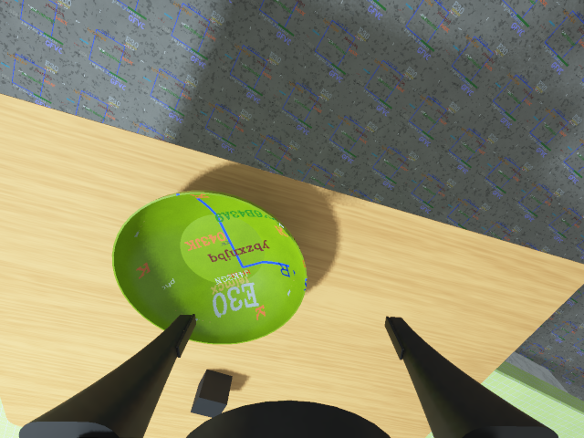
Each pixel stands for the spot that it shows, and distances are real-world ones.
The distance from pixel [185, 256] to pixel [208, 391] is 155 mm.
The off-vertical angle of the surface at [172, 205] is 44°.
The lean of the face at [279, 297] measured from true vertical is 42°.
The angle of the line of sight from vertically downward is 28°.
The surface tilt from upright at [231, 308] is 49°.
